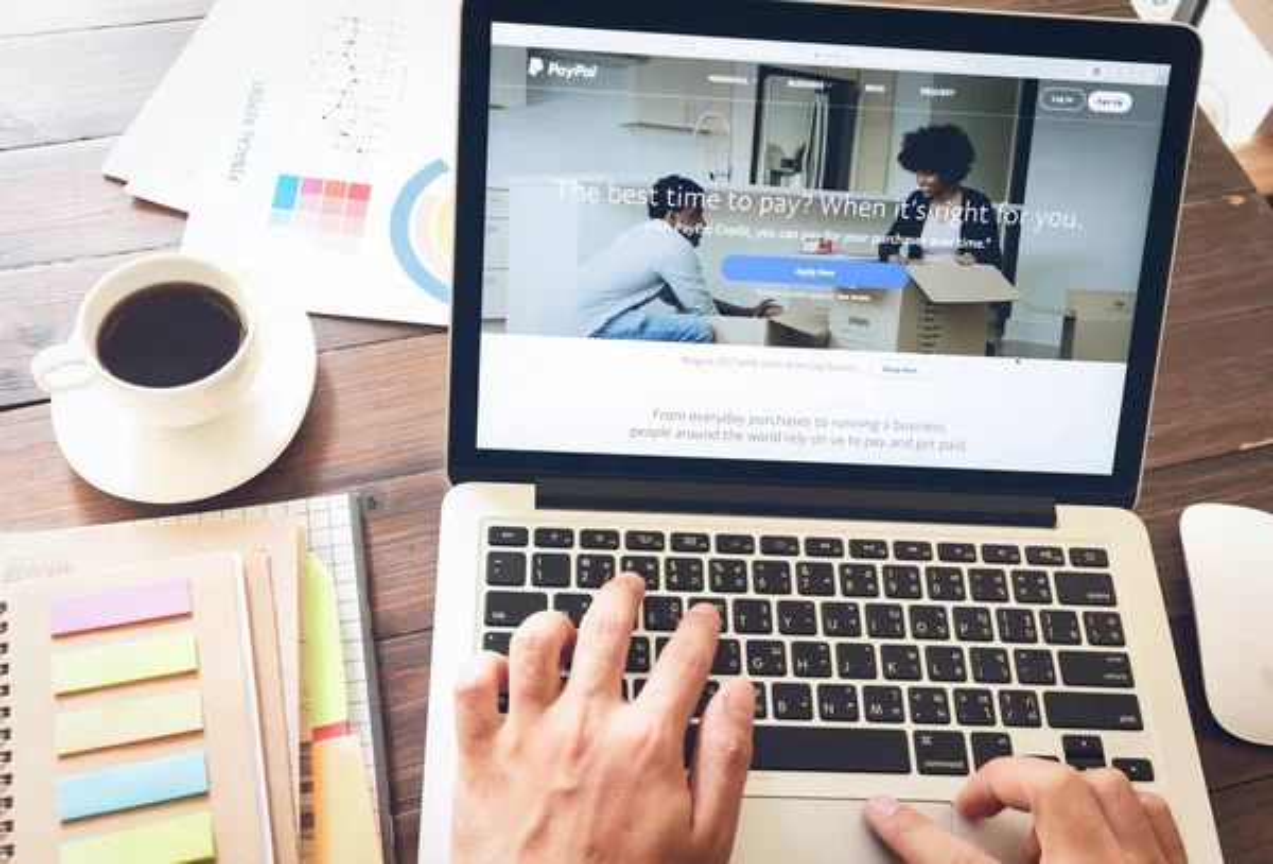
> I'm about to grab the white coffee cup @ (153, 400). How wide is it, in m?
It measures about 0.097 metres.
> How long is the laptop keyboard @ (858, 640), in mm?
It measures roughly 283 millimetres.
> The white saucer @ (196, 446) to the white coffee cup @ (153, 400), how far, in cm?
Approximately 4.4 centimetres.
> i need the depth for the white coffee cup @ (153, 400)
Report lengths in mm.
Approximately 735 millimetres.
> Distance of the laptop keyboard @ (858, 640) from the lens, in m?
The camera is 0.730 metres from the laptop keyboard @ (858, 640).
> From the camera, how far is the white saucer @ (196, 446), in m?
I'd estimate 0.772 metres.
